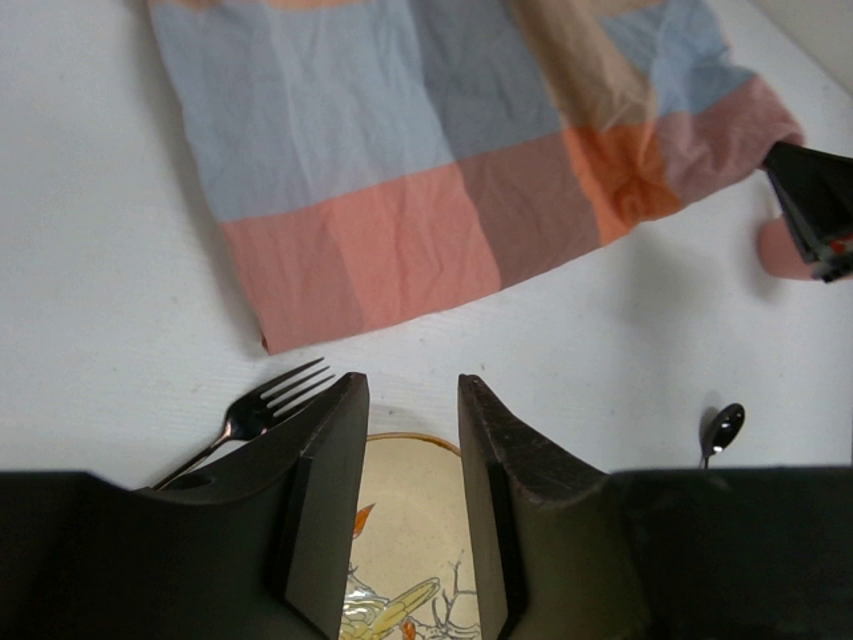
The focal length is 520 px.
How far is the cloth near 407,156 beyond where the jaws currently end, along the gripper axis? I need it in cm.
Approx. 20.3 centimeters.
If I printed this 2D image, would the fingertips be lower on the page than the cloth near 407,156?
Yes.
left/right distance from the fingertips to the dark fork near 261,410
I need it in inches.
Probably 3.3 inches to the left.
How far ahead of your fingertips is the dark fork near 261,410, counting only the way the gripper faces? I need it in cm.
Roughly 5.9 centimeters ahead of the tips.
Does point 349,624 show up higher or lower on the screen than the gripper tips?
Point 349,624 is lower in the image.
